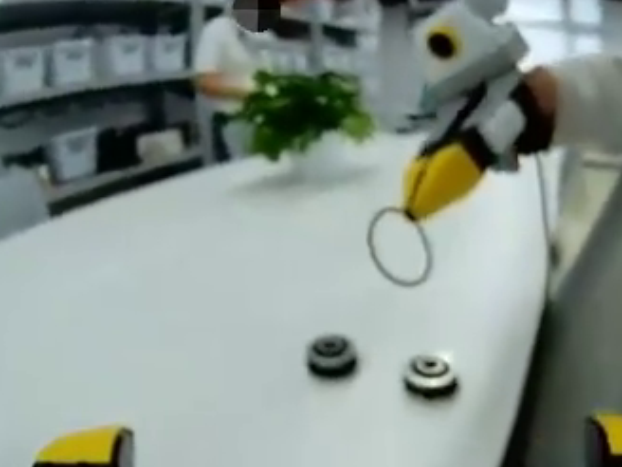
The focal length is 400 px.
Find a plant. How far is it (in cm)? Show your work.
Location: (291, 109)
Edge pixels: (244, 121), (359, 95)
Span in the image = √((359 - 244)² + (121 - 95)²) = 118 px
True span ≈ 29.5 cm
Depth = focal length · true span / span in the image = 400 · 29.5 / 118 = 100.0 cm
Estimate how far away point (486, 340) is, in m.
0.35
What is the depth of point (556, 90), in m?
0.28
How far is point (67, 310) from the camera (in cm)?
43.1
